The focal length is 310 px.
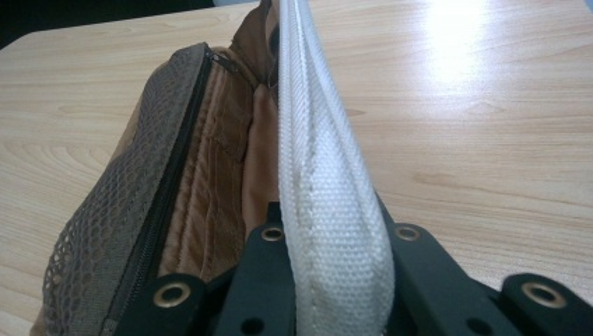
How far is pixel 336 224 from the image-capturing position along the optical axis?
0.219 feet

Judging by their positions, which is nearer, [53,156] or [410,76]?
[410,76]

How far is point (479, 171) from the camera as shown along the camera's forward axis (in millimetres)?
161

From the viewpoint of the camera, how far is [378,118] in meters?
0.204

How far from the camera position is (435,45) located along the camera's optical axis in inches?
9.48

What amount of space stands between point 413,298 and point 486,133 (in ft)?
0.508

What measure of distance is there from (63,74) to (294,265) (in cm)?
46.1

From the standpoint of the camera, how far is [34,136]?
300mm

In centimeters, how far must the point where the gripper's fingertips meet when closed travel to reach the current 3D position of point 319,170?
4.1

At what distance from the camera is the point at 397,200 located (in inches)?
6.34

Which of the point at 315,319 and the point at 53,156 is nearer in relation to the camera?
the point at 315,319

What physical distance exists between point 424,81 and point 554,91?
0.075 m

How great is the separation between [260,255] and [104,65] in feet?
1.356

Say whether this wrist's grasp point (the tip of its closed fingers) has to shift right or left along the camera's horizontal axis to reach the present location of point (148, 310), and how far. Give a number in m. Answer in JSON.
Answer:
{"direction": "left", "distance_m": 0.035}

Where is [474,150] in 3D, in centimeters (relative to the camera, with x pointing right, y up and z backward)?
(10.1, 1.0, -17.0)

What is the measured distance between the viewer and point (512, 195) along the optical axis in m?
0.148

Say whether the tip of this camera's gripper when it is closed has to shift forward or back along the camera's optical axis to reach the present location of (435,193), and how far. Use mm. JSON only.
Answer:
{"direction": "forward", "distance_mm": 46}

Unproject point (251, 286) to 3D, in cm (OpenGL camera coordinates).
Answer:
(-0.9, -2.3, -5.9)

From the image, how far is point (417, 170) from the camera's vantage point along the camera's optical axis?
17.0 cm

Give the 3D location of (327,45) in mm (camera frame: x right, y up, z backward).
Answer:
(29, 112, -278)

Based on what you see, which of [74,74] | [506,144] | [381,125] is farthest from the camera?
[74,74]

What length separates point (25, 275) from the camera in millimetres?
188

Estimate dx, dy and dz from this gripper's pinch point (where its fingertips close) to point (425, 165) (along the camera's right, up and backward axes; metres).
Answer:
(0.064, 0.008, -0.059)

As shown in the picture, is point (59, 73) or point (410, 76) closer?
point (410, 76)

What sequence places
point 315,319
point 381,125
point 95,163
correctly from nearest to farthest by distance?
1. point 315,319
2. point 381,125
3. point 95,163
